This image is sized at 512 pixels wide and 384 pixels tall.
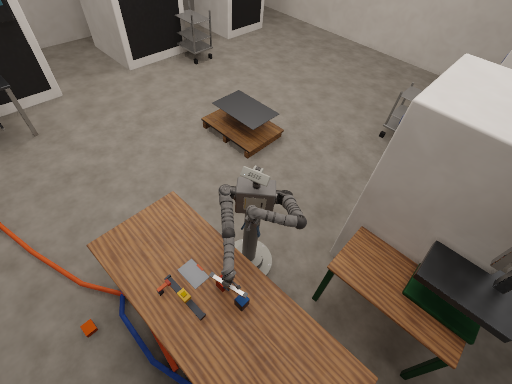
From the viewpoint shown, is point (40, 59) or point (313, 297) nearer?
point (313, 297)

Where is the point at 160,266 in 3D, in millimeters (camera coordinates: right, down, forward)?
(-747, 583, 2256)

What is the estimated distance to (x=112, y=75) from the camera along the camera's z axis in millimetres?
5615

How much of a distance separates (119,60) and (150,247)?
504.5 centimetres

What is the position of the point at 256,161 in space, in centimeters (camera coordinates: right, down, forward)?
(0.8, -45.9, 434.1)

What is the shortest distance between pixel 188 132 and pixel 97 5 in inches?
121.45

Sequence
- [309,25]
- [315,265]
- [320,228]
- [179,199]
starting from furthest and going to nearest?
1. [309,25]
2. [320,228]
3. [315,265]
4. [179,199]

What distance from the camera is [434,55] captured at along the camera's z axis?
6521mm

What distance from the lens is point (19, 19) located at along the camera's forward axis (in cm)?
407.4

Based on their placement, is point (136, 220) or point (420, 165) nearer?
point (420, 165)

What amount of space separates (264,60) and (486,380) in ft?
20.908

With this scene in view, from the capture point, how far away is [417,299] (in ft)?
7.509

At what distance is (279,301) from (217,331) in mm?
491

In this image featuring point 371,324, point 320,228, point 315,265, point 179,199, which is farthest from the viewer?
point 320,228

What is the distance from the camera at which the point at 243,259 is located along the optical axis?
2.348 m

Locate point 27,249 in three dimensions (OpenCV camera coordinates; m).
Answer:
(-2.466, 0.621, 3.112)

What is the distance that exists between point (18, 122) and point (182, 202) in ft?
12.283

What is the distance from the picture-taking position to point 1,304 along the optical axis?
109.53 inches

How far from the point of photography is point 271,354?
1915 mm

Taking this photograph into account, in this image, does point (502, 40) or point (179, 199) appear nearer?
point (179, 199)

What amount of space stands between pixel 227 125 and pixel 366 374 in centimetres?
372.0

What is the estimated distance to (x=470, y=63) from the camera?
2276 millimetres

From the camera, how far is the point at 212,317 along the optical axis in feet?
6.690
